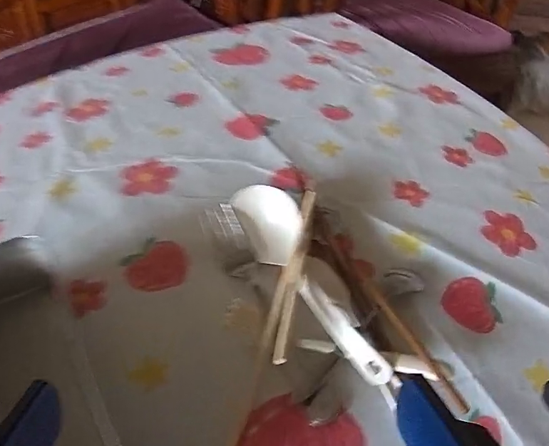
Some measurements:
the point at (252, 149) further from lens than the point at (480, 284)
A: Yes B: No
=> A
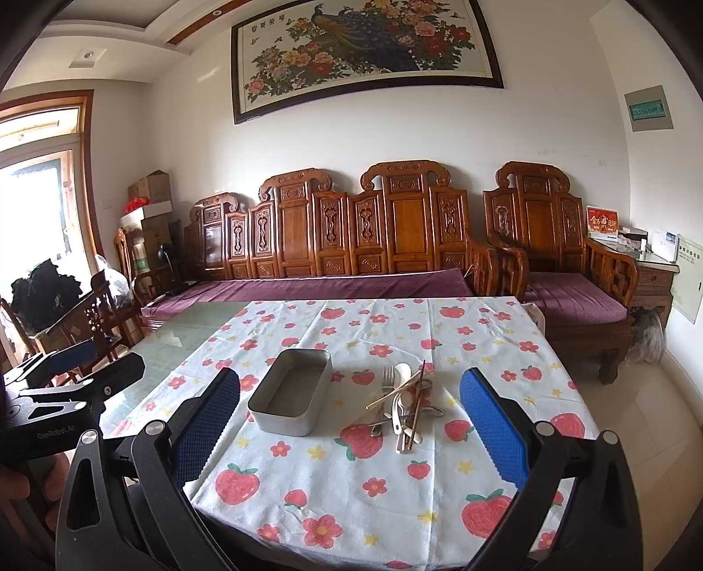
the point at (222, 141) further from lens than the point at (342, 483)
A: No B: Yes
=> B
